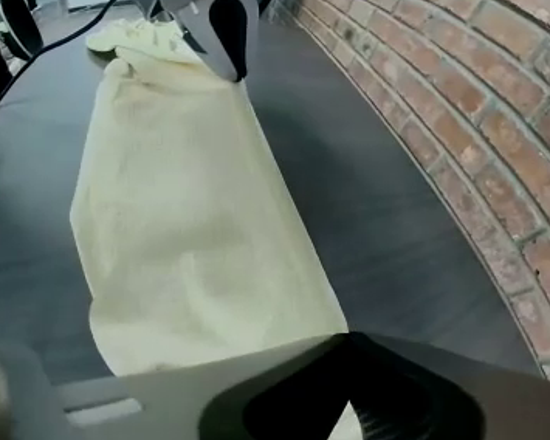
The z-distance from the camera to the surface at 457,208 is 11.6 inches.
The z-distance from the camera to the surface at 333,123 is 15.2 inches.
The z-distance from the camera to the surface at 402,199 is 12.2 inches.
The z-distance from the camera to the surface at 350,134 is 14.9 inches.
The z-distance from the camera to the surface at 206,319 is 7.8 inches.
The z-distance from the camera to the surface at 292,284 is 8.8 inches.
